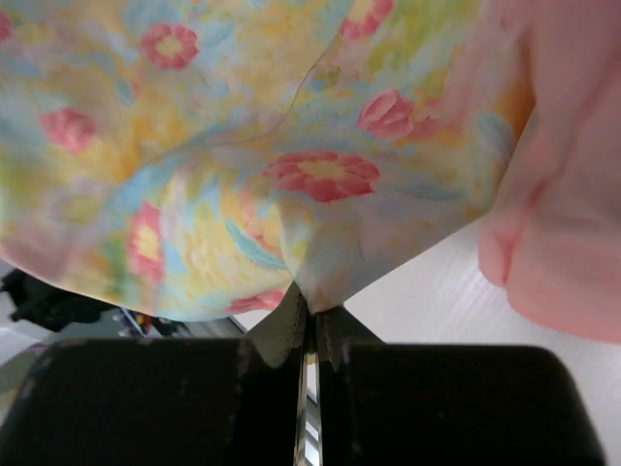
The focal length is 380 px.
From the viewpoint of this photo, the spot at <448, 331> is 31.4 centimetres away.
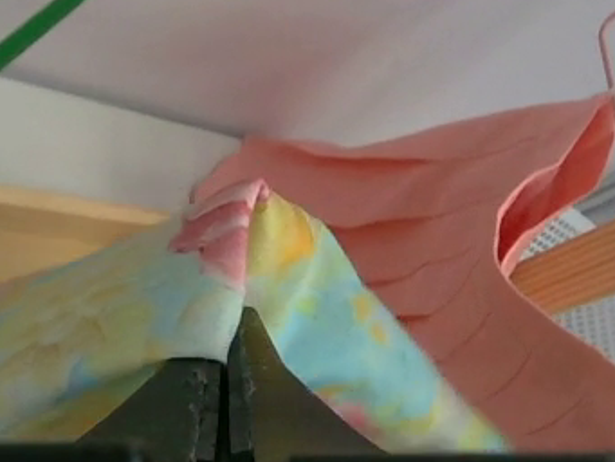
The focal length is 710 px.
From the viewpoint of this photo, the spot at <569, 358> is 43.3 centimetres away.
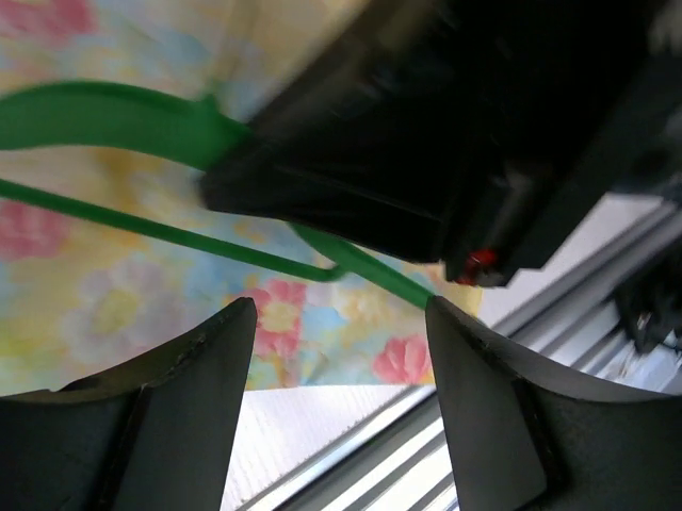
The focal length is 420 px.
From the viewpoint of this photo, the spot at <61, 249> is 18.2 centimetres away.
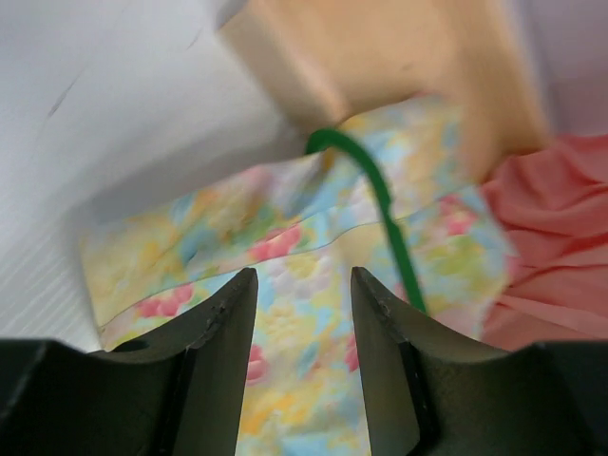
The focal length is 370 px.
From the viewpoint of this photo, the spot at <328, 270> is 28.6 centimetres away.
